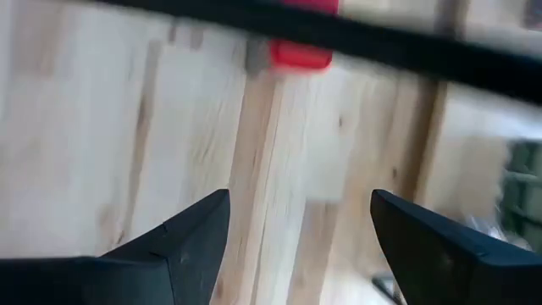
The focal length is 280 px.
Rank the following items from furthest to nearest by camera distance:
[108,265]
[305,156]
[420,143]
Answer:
[420,143] → [305,156] → [108,265]

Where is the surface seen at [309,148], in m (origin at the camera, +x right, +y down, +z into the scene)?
(0.035, -0.006, 0.293)

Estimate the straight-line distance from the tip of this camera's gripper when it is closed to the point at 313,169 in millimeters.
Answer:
192

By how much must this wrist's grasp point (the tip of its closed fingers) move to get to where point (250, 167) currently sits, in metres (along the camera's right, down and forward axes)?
(-0.037, -0.006, 0.166)

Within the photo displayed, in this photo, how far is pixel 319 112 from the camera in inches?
11.43

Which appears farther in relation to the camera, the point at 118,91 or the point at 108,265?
the point at 118,91

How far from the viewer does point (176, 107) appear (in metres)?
0.24

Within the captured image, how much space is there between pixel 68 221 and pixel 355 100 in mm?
297

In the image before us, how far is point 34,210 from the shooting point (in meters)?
0.22

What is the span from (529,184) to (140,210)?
0.41m

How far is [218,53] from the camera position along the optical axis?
24.8cm

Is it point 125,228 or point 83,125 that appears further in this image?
point 125,228

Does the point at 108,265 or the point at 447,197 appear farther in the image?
the point at 447,197

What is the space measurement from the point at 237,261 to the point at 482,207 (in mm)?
298

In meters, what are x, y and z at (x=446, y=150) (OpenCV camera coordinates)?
(0.188, -0.004, 0.300)

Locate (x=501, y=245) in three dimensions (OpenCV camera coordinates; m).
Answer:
(0.052, 0.021, 0.063)

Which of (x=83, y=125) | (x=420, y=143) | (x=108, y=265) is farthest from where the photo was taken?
(x=420, y=143)

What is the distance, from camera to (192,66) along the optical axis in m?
0.24

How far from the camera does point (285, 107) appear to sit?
0.909 ft

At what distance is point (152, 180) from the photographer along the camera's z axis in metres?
0.25

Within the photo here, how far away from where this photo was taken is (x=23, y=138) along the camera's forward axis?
0.21 metres

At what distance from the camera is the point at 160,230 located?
0.07 meters

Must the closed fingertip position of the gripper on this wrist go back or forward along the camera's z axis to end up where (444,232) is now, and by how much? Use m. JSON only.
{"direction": "back", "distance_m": 0.040}

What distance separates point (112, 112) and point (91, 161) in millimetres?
45

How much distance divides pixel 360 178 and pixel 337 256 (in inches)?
3.85

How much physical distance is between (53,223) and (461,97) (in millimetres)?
412

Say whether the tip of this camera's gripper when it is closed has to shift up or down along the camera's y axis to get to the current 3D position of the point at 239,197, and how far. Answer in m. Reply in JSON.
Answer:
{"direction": "down", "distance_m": 0.025}
